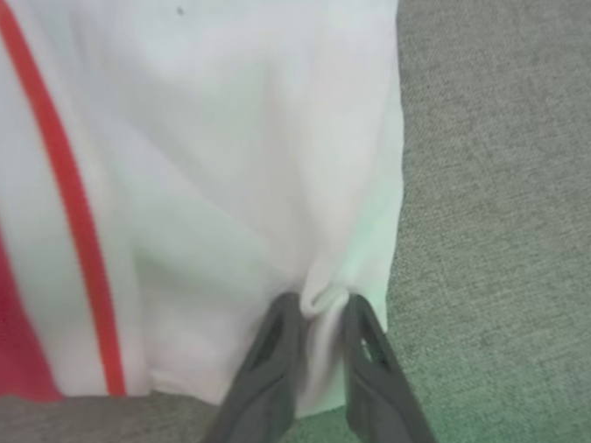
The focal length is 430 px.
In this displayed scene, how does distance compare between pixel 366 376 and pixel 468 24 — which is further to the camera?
pixel 468 24

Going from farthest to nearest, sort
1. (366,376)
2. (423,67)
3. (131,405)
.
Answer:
(423,67), (131,405), (366,376)

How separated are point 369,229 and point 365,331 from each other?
28mm

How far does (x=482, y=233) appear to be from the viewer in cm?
10.8

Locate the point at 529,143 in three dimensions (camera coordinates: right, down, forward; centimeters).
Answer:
(6.3, -2.1, 11.4)

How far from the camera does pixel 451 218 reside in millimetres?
109

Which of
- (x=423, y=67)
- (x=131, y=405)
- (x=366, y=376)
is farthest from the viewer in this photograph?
(x=423, y=67)

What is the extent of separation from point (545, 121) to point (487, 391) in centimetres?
7.3

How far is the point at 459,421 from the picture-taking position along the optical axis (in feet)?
0.324

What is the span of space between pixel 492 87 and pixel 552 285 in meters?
0.056

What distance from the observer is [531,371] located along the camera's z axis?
0.331 ft

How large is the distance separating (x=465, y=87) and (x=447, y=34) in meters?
0.017

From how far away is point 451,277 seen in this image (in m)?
0.106

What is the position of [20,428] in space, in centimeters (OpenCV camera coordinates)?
(-6.1, 4.6, 9.6)

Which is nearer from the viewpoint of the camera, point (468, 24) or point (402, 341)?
point (402, 341)

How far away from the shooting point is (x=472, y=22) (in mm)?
125

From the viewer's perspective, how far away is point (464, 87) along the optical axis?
0.389ft

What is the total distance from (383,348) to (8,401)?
0.084 m

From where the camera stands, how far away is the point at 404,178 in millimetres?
111

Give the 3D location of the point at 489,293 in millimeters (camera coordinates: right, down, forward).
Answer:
(48, 18, 105)

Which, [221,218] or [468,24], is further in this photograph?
[468,24]

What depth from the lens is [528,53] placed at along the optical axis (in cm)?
12.2

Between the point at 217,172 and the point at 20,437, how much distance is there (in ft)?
0.240
